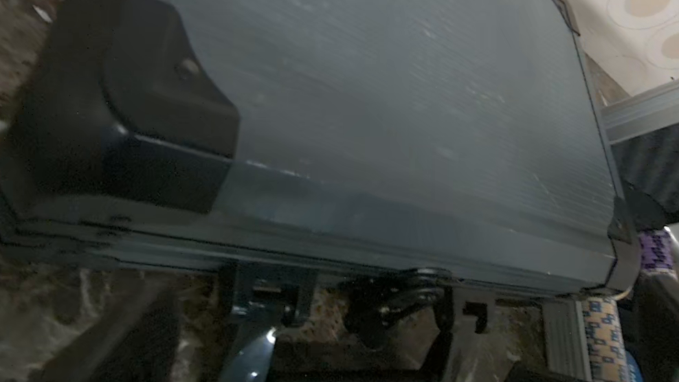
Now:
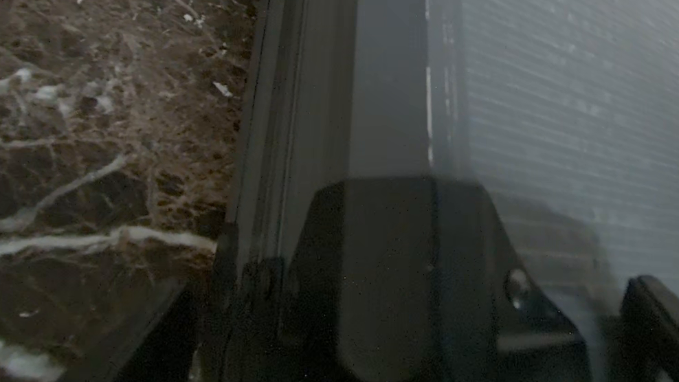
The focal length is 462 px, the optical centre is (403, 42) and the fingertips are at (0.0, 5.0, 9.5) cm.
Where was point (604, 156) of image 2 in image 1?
[307, 35]
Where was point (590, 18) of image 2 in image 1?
out of view
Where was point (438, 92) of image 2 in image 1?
out of view
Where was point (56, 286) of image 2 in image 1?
out of view
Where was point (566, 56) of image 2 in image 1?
out of view
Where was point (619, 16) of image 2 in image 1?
out of view
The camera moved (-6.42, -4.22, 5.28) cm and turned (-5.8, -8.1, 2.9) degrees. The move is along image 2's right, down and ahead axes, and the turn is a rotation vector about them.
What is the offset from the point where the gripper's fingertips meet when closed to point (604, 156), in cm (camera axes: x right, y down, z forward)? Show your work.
In image 1: (307, 35)
Lens distortion: small
Without the rotation = (307, 35) rotated by (5.8, 8.1, -2.9) degrees = (372, -8)
Parallax in x = 372 - 604 = -232 px
Pixels from centre = 372 - 403 = -31 px
Depth = (focal length · move right - pixels from centre · move ahead) / parallax = (462 · (-6.42) - (-31) · 5.28) / (-232) = (-2966.04 - (-163.68)) / (-232) = -2802.36 / (-232) = 12.1 cm
Right of the camera ≈ 5.3 cm
Down from the camera ≈ 2.8 cm
From the fingertips = (right, down, depth) - fingertips = (5.3, 2.8, 12.1) - (0.0, 5.0, 9.5) = (5.3, -2.2, 2.6) cm
Between the fingers? no
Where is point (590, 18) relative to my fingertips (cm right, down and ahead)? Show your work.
In image 1: out of view, so can't triangulate
Depth by eye ≈ 13.6 cm
Right of the camera = (x - centre x) · depth / focal length = (590 - 403) · 13.6 / 462 = 5.5 cm
Down from the camera = (y - centre y) · depth / focal length = (18 - 42) · 13.6 / 462 = -0.7 cm
From the fingertips = (right, down, depth) - fingertips = (5.5, -0.7, 13.6) - (0.0, 5.0, 9.5) = (5.5, -5.7, 4.1) cm
Between the fingers? no
